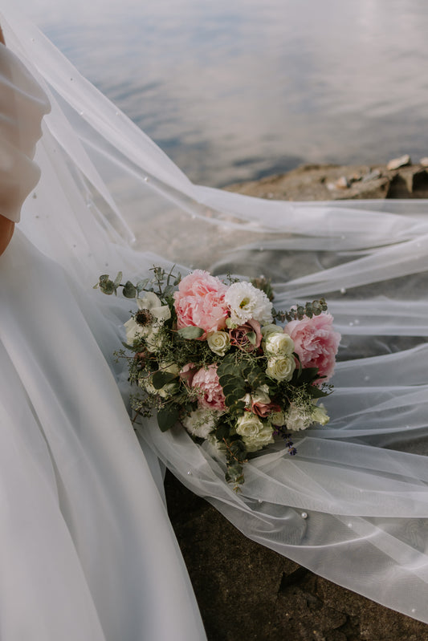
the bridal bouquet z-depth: 1.37 m
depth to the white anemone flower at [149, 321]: 1.42 m
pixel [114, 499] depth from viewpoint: 1.30 m
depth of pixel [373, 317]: 1.81 m
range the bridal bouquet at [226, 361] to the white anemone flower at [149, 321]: 0.14 m
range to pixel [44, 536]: 1.17 m
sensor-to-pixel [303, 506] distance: 1.34 m
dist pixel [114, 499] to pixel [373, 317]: 0.73 m
